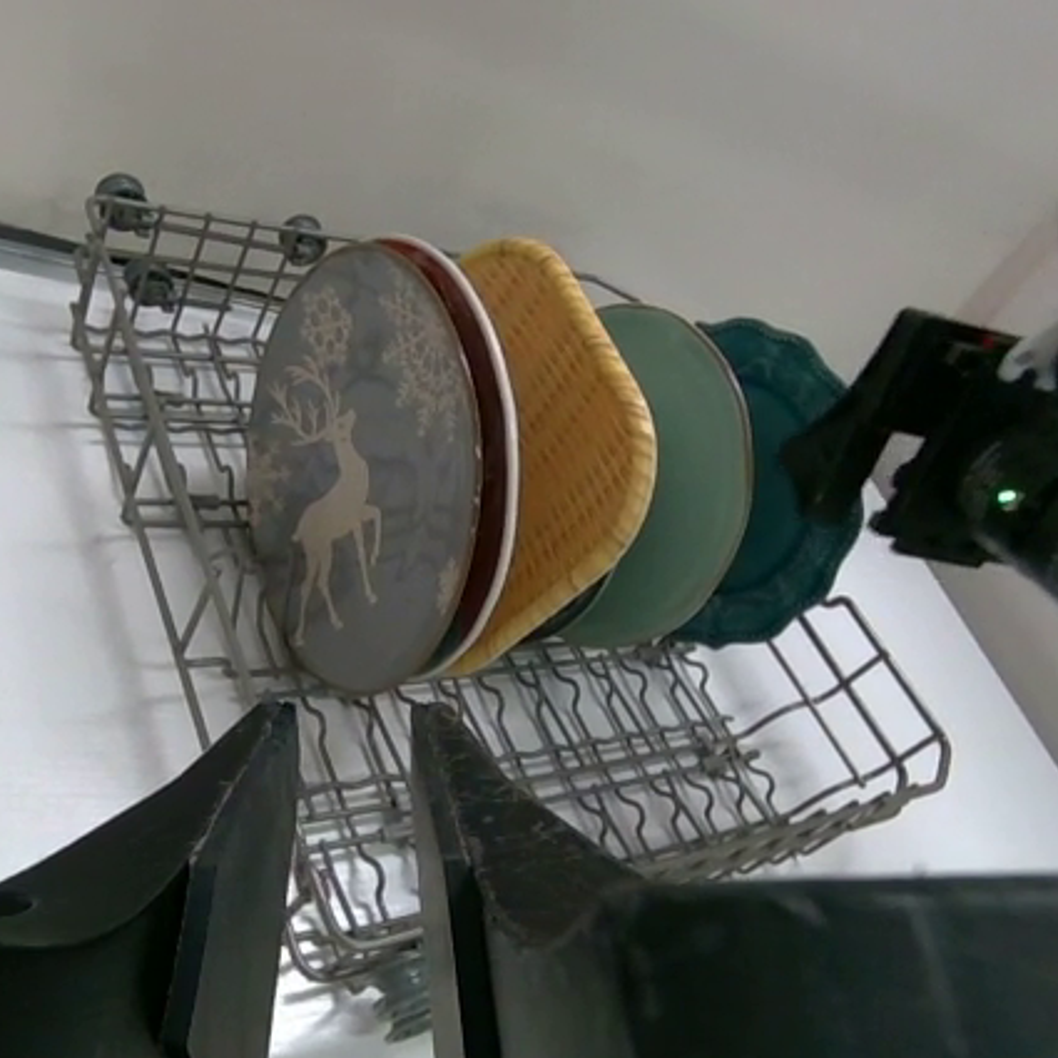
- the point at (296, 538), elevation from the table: 5.5 cm.
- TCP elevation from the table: 28.3 cm.
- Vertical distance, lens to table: 39.9 cm.
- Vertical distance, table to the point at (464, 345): 19.8 cm.
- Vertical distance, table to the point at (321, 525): 8.0 cm.
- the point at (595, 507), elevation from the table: 15.8 cm.
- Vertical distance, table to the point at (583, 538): 14.5 cm.
